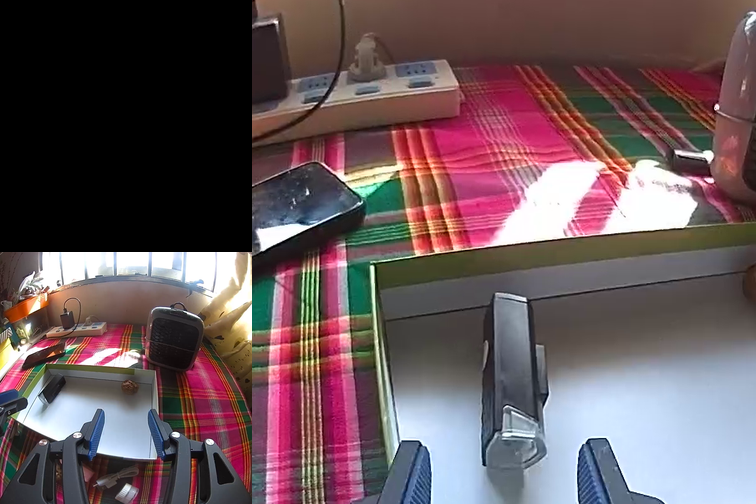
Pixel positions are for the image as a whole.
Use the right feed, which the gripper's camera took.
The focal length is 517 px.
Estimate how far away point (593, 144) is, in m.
0.363
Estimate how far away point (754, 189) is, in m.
0.298
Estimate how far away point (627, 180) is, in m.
0.322
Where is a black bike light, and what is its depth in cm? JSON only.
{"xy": [513, 389], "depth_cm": 17.8}
